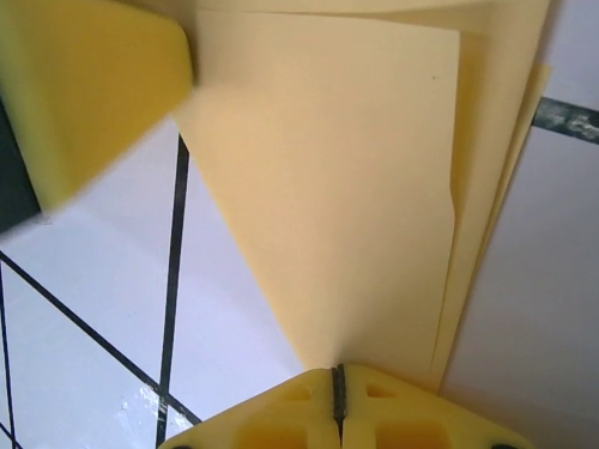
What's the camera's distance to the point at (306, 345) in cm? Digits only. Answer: 10
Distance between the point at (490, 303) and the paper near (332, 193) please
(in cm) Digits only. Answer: 3
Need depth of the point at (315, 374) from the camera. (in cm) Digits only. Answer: 9
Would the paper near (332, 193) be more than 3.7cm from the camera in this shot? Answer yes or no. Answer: Yes.
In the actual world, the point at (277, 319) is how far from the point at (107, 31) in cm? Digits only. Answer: 6
